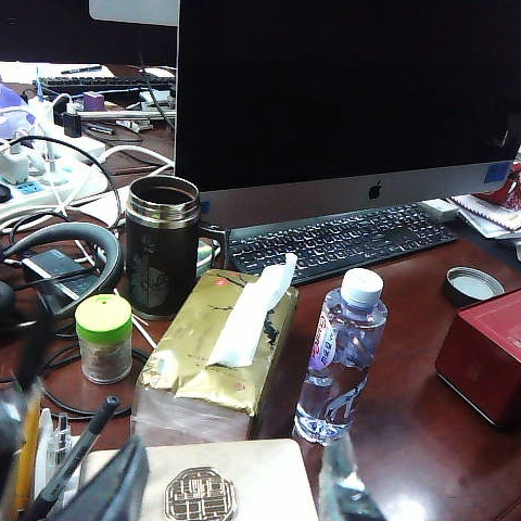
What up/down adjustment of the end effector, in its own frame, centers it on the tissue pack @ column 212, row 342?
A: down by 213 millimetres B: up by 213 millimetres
A

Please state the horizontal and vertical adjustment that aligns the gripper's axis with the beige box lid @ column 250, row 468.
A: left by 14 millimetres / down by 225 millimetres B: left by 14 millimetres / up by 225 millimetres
A

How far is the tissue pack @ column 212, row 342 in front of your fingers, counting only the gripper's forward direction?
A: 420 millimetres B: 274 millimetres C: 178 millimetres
B

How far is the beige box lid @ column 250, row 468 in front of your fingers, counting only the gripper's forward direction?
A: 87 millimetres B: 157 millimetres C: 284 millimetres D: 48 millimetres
B

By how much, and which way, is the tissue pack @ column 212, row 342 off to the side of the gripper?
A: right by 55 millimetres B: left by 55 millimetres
B

